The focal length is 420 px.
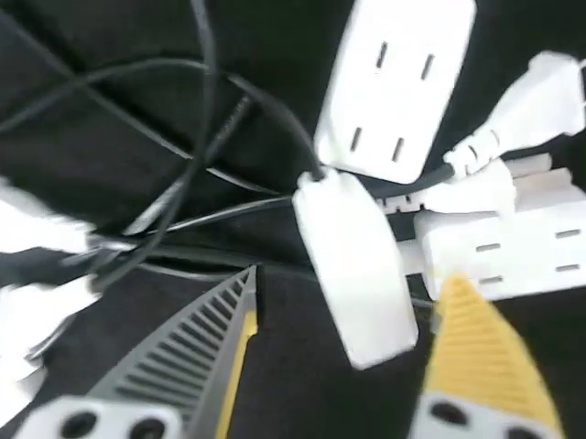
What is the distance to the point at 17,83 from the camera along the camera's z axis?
0.392 feet

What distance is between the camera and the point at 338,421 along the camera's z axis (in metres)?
0.171

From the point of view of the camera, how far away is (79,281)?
0.135m

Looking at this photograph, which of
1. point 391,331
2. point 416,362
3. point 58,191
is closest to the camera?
point 391,331

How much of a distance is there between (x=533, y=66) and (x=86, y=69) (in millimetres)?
123

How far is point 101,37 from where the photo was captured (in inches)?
4.52

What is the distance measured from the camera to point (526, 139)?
0.111 m

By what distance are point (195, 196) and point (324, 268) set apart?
0.051 meters

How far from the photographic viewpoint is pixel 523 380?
87 millimetres

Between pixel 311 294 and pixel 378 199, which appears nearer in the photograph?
pixel 378 199

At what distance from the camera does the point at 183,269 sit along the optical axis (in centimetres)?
14.2

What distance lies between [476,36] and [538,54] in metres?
0.019

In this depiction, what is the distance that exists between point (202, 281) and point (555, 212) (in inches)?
4.33

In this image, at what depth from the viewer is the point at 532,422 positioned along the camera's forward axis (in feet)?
0.244

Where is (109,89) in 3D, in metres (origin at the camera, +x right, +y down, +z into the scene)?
(-0.050, -0.036, 0.120)

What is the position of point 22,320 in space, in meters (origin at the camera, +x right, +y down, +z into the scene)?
(-0.085, 0.035, 0.137)

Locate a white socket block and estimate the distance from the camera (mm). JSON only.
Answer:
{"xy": [352, 264], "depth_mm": 104}

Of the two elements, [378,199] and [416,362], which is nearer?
[378,199]
